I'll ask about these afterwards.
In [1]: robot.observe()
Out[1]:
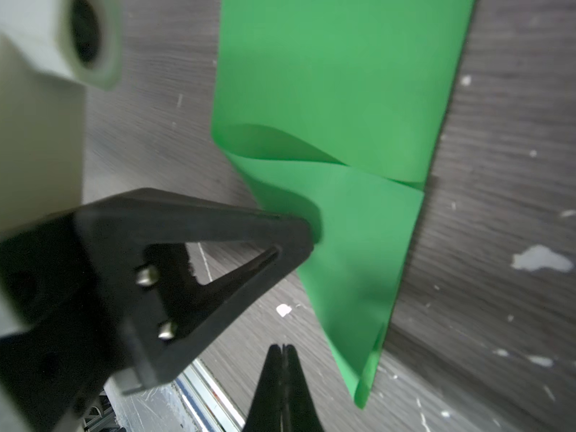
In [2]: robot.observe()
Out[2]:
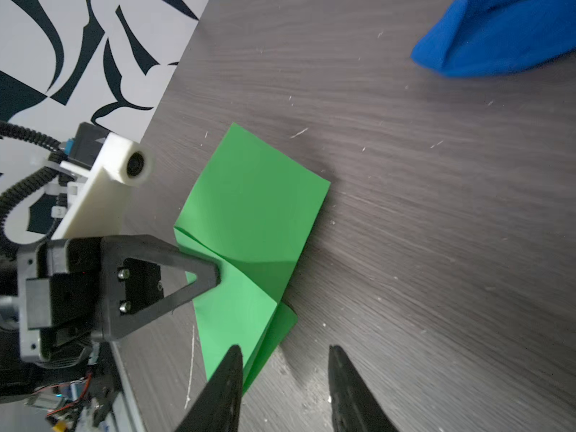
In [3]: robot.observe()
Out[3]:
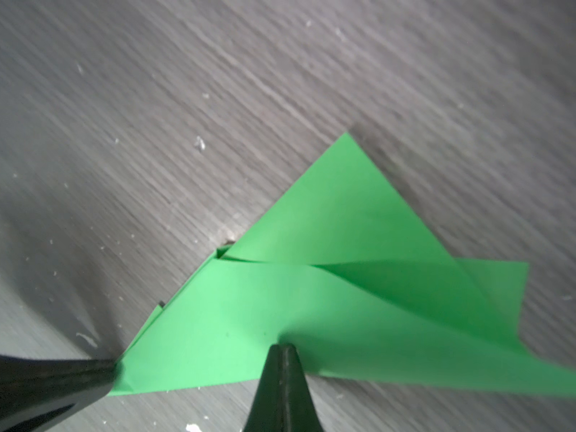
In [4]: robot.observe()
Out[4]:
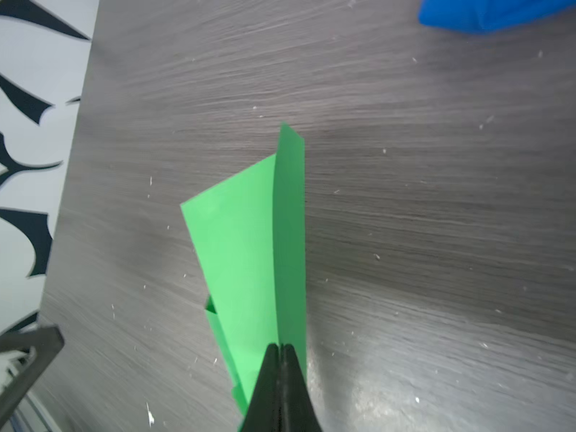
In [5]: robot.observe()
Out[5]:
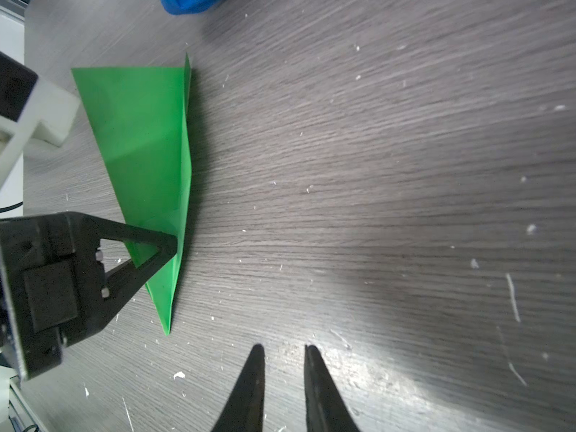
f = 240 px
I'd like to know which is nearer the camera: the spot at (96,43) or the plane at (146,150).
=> The plane at (146,150), it seems.
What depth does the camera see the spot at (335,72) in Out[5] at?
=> Roughly 13.2 cm from the viewpoint.
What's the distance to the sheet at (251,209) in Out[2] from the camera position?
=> The depth is 19.1 cm.
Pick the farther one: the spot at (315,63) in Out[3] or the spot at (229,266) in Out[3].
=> The spot at (229,266) in Out[3] lies farther out.
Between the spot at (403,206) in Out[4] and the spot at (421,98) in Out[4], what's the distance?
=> Around 7.1 cm.
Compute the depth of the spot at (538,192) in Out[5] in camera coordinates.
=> Approximately 8.9 cm.
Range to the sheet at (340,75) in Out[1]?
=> Looks like 8.6 cm.
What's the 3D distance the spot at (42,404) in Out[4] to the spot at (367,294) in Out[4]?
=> About 51.6 cm.
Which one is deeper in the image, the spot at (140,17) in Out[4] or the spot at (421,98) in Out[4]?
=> Looks like the spot at (140,17) in Out[4].
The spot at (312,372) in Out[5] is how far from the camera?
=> Its depth is about 7.5 cm.
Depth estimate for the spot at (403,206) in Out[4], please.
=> The spot at (403,206) in Out[4] sits about 16.4 cm away.
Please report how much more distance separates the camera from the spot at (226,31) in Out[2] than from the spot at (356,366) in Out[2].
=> Around 27.4 cm, I think.
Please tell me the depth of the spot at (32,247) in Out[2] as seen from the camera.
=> I'd say 14.2 cm.
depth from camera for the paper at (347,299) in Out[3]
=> Somewhere near 8.1 cm.
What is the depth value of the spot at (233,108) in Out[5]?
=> About 17.2 cm from the camera.
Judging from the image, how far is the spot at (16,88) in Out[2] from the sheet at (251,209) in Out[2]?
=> It comes to 57.8 cm.
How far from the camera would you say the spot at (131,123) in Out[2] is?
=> Estimated at 57.8 cm.
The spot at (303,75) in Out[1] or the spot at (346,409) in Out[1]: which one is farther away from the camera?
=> the spot at (346,409) in Out[1]
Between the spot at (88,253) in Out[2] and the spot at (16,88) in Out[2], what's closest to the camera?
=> The spot at (88,253) in Out[2] is closest.
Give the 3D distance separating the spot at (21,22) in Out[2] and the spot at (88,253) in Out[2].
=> Close to 54.9 cm.
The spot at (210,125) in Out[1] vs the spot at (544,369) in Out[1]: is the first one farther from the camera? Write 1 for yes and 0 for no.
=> 1
